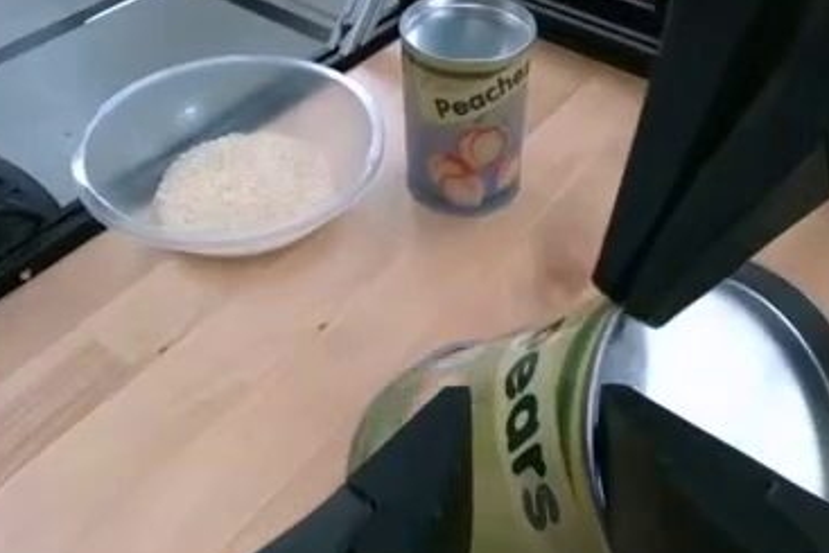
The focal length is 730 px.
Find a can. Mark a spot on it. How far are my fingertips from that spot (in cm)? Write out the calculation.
Where the fingertips would meet: at (543, 428), depth ~ 10.9 cm
Can: at (466, 30), depth ~ 36.4 cm
Ahead = object depth - fingertip depth = 36.4 - 10.9 = 25.5 cm
Right of the fingertips ~ -1.4 cm
Down from the fingertips ~ -15.5 cm
Straight-line distance = sqrt(ahead**2 + right**2 + down**2) = sqrt(25.5**2 + (-1.4)**2 + (-15.5)**2) = 29.9 cm
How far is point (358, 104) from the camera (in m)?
0.407
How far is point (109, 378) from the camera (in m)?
0.335
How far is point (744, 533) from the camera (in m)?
0.063
